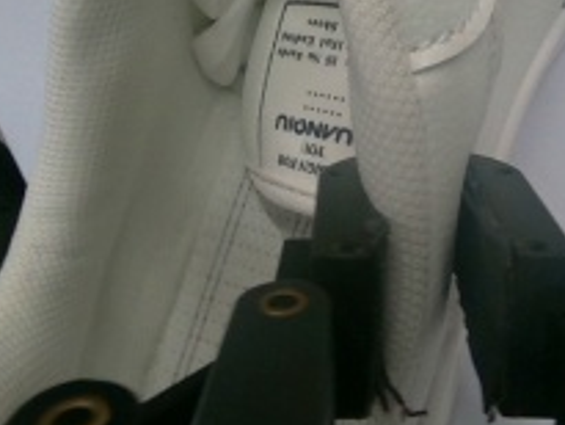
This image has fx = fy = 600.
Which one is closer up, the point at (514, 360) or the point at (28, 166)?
point at (514, 360)
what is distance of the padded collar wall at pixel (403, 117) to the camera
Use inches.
3.3
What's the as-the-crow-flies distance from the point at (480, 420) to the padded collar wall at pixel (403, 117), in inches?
3.8
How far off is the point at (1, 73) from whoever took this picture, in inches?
9.9
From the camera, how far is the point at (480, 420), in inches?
5.8
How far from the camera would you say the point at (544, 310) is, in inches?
2.8
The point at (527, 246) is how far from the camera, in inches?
2.8
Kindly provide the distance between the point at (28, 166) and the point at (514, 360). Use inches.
7.9
